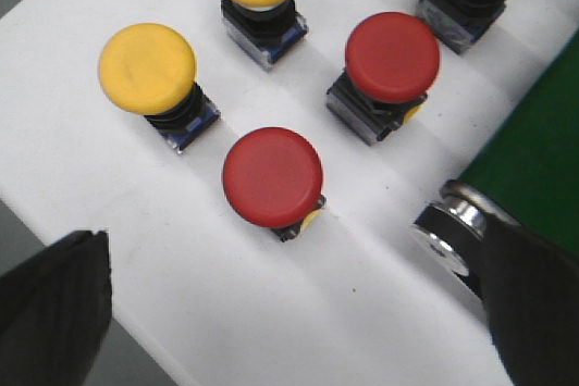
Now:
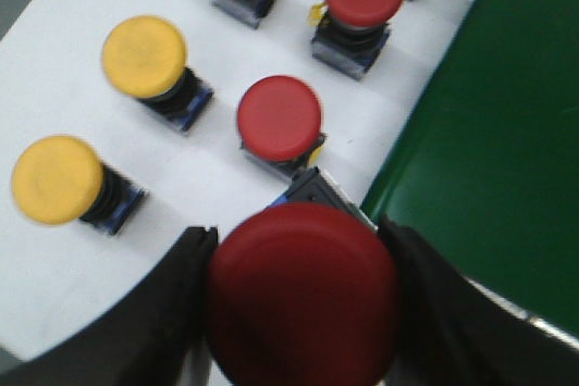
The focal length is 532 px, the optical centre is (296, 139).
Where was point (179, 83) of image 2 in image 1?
[284, 4]
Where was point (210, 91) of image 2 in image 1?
[305, 29]
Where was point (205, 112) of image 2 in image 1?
[293, 51]
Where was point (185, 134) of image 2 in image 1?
[269, 68]
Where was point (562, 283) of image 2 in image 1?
out of view
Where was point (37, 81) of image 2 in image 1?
out of view
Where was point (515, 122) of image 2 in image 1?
out of view
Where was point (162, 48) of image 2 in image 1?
out of view
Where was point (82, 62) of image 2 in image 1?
out of view
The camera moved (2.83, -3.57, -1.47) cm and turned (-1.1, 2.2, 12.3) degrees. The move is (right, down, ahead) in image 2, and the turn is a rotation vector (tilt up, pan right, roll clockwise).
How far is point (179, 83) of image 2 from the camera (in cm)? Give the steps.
Match in image 1: (284, 4)
Lens distortion: small
With the camera's turn undone = (284, 4) rotated by (1.1, -2.2, -12.3) degrees = (234, 1)
Shift in y = 1 − 83 = -82 px
Pixels from centre = 1 − 139 = -138 px
Depth = (focal length × move down − pixels from centre × move ahead) ÷ shift = (532 × (-3.57) − (-138) × (-1.47)) ÷ (-82) = (-1899.24 − 202.86) ÷ (-82) = -2102.1 ÷ (-82) = 25.6 cm
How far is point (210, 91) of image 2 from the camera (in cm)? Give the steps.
Match in image 1: (305, 29)
Lens distortion: small
With the camera's turn undone = (305, 29) rotated by (1.1, -2.2, -12.3) degrees = (260, 21)
Shift in y = 21 − 91 = -70 px
Pixels from centre = 21 − 139 = -118 px
Depth = (focal length × move down − pixels from centre × move ahead) ÷ shift = (532 × (-3.57) − (-118) × (-1.47)) ÷ (-70) = (-1899.24 − 173.46) ÷ (-70) = -2072.7 ÷ (-70) = 29.6 cm
